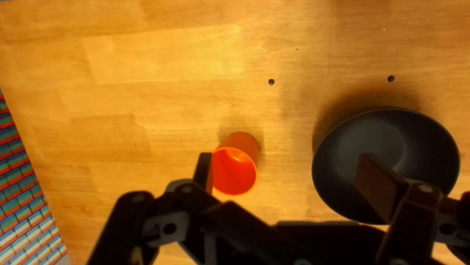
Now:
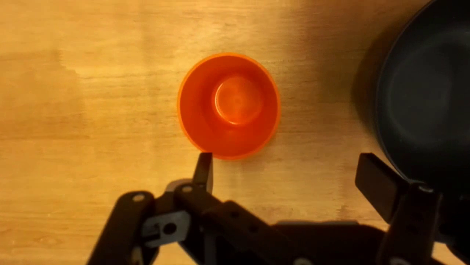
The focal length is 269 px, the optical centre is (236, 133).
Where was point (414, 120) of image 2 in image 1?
[351, 164]
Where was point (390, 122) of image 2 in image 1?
[335, 165]
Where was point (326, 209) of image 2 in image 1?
[297, 210]
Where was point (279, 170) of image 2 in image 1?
[268, 186]
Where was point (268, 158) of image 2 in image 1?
[261, 179]
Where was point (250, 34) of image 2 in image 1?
[248, 110]
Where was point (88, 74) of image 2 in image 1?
[151, 128]
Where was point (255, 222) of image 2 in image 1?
on the gripper
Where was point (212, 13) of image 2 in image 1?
[224, 97]
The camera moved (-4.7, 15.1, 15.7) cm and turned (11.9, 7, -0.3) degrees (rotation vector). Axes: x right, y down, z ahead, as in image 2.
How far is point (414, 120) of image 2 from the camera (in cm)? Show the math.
Match in image 1: (351, 164)
Lens distortion: small
Corrected for the turn = (351, 164) rotated by (-11.9, -7, 0.3) degrees = (318, 221)
Parallax in y = 221 - 120 = 101 px
Pixels from centre = 221 - 133 = 88 px
Depth = (focal length * move down - pixels from centre * move ahead) / parallax = (269 * 15.1 - 88 * 15.7) / 101 = (4061.9 - 1381.6) / 101 = 2680.3 / 101 = 26.5 cm
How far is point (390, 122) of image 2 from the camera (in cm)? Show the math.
Match in image 1: (335, 165)
Lens distortion: small
Corrected for the turn = (335, 165) rotated by (-11.9, -7, 0.3) degrees = (302, 222)
Parallax in y = 222 - 122 = 100 px
Pixels from centre = 222 - 133 = 89 px
Depth = (focal length * move down - pixels from centre * move ahead) / parallax = (269 * 15.1 - 89 * 15.7) / 100 = (4061.9 - 1397.3) / 100 = 2664.6 / 100 = 26.6 cm
